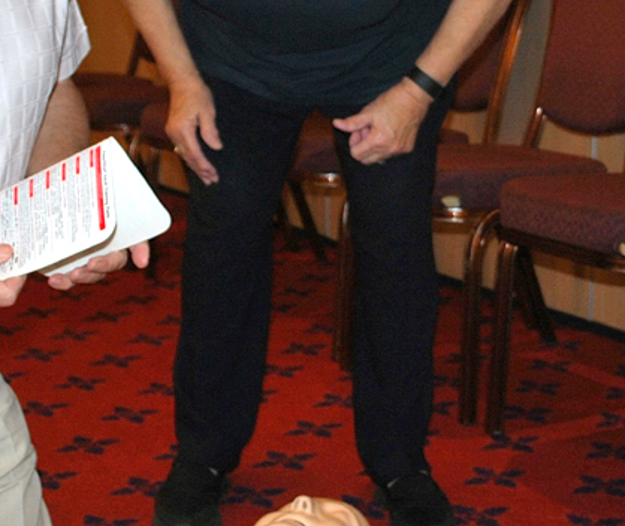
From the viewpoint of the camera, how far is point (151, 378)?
3670mm

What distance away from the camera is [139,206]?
1634mm

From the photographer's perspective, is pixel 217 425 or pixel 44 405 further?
pixel 44 405

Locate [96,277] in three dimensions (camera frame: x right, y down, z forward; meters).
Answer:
(-0.30, 0.02, 1.95)

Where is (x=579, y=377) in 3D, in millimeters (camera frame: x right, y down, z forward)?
(693, 297, 3604)

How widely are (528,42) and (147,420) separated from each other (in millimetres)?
1606

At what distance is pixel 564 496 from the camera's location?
9.27 feet

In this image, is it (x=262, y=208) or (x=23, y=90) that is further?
(x=262, y=208)

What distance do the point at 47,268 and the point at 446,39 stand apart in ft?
3.28

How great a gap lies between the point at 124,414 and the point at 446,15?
140 cm

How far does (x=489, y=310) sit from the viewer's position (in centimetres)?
438

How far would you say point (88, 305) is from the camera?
14.5 ft

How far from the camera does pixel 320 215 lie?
17.3 ft

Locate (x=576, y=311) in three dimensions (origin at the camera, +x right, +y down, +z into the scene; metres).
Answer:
(0.78, 0.14, 4.09)

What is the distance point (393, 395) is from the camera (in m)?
2.61

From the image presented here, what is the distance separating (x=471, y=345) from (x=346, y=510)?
1191 mm

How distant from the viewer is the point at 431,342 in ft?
8.47

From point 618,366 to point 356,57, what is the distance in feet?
5.16

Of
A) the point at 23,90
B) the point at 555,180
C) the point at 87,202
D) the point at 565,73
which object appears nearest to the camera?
the point at 87,202

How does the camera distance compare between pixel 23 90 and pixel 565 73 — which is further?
pixel 565 73

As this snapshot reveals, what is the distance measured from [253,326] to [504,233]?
713mm

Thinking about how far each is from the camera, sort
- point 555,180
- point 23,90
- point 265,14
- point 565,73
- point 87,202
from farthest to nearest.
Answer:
point 565,73 → point 555,180 → point 265,14 → point 23,90 → point 87,202

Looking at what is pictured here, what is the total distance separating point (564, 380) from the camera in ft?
11.7
